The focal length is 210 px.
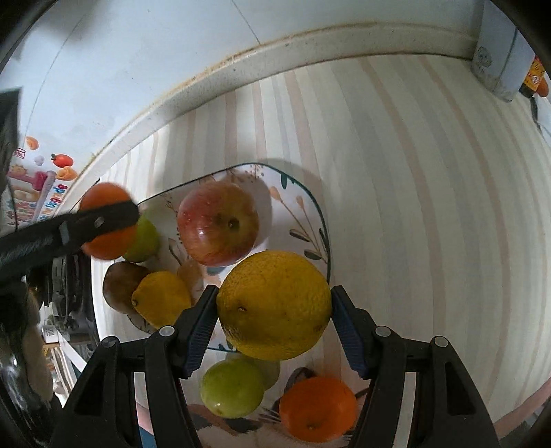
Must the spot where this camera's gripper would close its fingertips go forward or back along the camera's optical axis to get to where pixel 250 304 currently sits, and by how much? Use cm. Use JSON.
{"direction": "back", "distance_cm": 3.7}

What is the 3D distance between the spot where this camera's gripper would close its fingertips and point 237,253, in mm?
40

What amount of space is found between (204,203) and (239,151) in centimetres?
10.3

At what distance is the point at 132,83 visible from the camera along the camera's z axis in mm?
181

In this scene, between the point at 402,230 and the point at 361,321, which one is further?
the point at 402,230

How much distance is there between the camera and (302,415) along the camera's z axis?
0.113 m

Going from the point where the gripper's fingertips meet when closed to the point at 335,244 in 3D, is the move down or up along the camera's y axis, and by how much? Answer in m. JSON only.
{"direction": "up", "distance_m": 0.028}

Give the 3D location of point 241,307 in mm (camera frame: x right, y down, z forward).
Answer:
(-15, 34, 94)

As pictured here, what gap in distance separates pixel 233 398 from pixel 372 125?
26.2 cm

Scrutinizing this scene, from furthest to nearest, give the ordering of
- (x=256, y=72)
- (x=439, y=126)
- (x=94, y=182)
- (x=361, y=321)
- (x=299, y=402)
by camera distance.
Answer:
(x=94, y=182) → (x=256, y=72) → (x=439, y=126) → (x=299, y=402) → (x=361, y=321)

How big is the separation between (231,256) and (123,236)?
84mm

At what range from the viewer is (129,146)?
295mm

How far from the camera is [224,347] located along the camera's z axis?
0.521 ft

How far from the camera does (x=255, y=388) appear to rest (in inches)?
5.45

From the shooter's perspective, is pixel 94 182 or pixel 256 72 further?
pixel 94 182

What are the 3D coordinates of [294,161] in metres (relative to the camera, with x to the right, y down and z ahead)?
(0.019, -0.067, 0.189)

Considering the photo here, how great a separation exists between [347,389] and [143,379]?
1.008 feet

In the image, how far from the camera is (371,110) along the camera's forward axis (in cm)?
16.8

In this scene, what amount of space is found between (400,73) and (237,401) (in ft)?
1.175

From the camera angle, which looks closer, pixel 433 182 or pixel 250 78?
pixel 433 182

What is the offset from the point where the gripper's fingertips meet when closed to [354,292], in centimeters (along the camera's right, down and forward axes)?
(6.2, 0.9, 2.7)

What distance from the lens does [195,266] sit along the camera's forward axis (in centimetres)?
20.4

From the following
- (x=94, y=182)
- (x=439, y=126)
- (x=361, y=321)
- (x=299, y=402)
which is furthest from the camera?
(x=94, y=182)

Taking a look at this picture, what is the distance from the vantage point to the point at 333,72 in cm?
18.7

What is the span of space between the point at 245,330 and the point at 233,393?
8.5 centimetres

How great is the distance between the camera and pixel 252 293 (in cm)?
9.4

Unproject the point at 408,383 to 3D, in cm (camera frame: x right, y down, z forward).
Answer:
(11.8, 13.1, 12.4)
